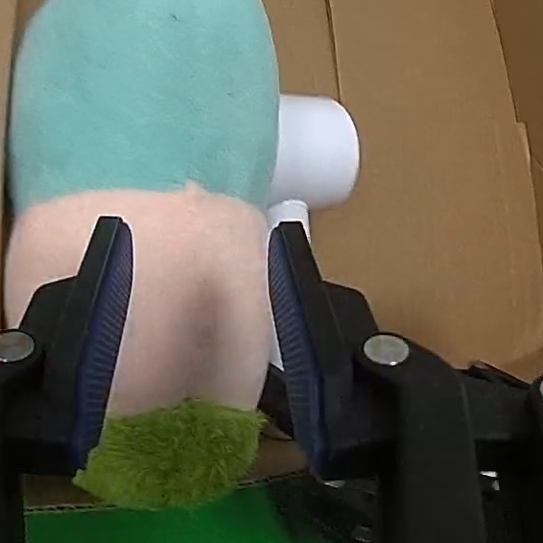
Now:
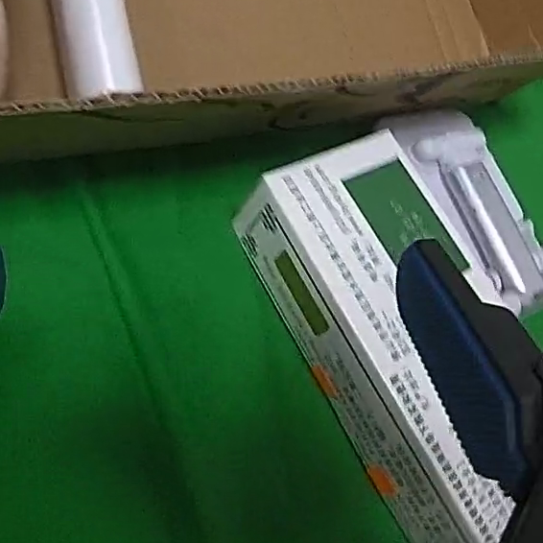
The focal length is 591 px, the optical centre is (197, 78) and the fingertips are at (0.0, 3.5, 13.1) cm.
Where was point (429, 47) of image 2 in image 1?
[502, 330]
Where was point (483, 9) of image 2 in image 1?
out of view
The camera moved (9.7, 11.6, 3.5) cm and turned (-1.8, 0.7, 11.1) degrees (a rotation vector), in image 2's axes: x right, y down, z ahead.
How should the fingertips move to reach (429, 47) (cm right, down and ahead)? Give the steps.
Match in image 1: (502, 330)
Lens distortion: too large to triangulate
Estimated depth ≈ 28.7 cm
Right of the camera ≈ 11.9 cm
Down from the camera ≈ -1.6 cm
Offset = (right, down, depth) - fingertips = (11.9, -1.6, 28.7) - (0.0, 3.5, 13.1) = (11.9, -5.1, 15.6) cm
Would the fingertips close on that exact spot? no
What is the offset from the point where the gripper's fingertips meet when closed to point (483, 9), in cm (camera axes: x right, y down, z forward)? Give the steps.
Match in image 1: out of view, so can't triangulate
Estimated depth ≈ 30.0 cm
Right of the camera ≈ 15.9 cm
Down from the camera ≈ -3.9 cm
Offset = (right, down, depth) - fingertips = (15.9, -3.9, 30.0) - (0.0, 3.5, 13.1) = (15.9, -7.4, 16.9) cm
Would the fingertips close on that exact spot? no
